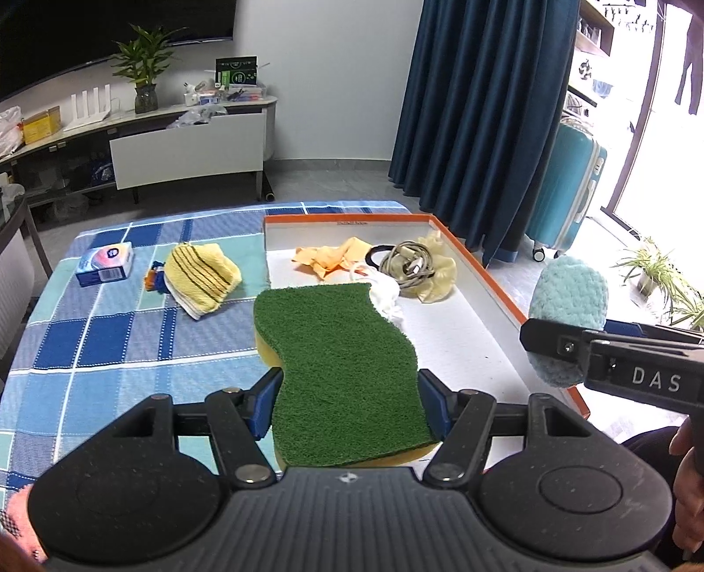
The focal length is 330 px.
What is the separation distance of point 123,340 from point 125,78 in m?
1.520

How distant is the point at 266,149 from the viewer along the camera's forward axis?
1.222 meters

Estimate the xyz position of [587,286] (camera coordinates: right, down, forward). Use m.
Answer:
(0.133, -0.008, 0.151)

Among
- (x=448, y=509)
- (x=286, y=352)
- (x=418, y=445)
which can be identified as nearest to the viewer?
(x=448, y=509)

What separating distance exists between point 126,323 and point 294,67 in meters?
1.542

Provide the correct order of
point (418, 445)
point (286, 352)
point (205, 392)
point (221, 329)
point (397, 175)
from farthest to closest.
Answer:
point (397, 175) > point (221, 329) > point (205, 392) > point (286, 352) > point (418, 445)

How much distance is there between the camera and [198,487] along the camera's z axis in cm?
5.1

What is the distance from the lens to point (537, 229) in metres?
1.263

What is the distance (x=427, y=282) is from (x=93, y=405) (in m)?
0.359

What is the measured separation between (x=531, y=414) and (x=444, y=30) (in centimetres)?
160.5

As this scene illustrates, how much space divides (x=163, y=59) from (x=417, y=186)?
1.359 meters

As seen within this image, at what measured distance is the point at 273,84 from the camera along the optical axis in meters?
1.324

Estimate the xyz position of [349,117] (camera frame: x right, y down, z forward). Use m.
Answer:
(-0.015, -0.985, 1.572)

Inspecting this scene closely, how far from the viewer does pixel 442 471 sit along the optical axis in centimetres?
6.0

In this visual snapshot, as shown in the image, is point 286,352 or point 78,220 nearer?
point 286,352

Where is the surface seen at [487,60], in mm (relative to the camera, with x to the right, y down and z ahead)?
(507, -899, 905)

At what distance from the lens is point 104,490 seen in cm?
4.3

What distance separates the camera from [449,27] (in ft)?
3.377

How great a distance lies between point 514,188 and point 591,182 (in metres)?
0.484

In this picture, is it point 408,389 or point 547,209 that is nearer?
point 408,389

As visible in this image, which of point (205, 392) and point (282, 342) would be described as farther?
point (205, 392)

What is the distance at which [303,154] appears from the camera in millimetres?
1659

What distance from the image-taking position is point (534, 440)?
0.214 feet
